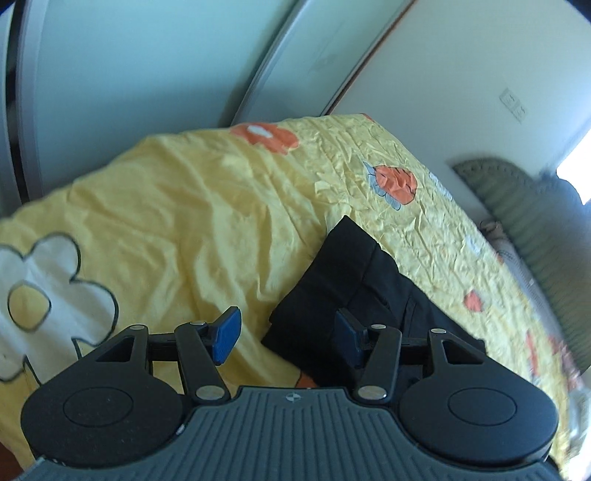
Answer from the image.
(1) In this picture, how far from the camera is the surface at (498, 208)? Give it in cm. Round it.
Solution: 119 cm
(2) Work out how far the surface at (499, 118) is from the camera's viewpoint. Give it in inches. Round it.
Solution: 40 in
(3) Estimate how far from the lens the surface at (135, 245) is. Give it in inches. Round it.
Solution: 6 in
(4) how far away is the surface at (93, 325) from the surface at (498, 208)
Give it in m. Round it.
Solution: 1.66 m
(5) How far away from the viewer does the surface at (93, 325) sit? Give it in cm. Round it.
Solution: 12 cm
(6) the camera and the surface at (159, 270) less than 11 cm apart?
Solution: no
